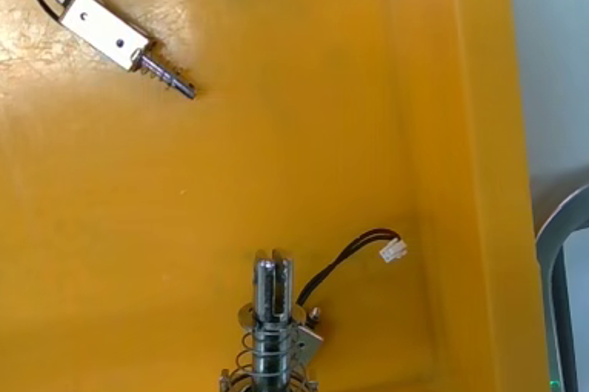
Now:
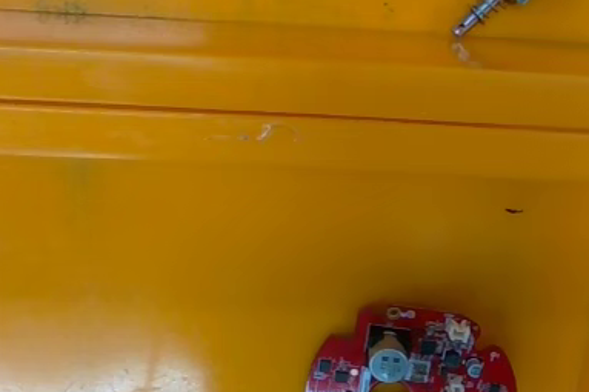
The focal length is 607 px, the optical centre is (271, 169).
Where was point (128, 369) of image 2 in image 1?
out of view
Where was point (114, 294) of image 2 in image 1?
out of view
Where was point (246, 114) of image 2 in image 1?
out of view
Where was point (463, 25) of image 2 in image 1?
out of view
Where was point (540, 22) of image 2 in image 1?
[321, 381]
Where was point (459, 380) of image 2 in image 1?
out of view
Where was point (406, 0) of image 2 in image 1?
out of view
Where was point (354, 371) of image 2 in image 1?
out of view
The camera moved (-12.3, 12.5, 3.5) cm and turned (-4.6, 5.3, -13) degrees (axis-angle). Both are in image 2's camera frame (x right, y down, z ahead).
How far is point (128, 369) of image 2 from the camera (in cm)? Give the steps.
Match in image 1: out of view, so can't triangulate
Depth ≈ 26.9 cm
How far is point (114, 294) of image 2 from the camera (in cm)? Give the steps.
Match in image 1: out of view, so can't triangulate
Depth ≈ 25.7 cm
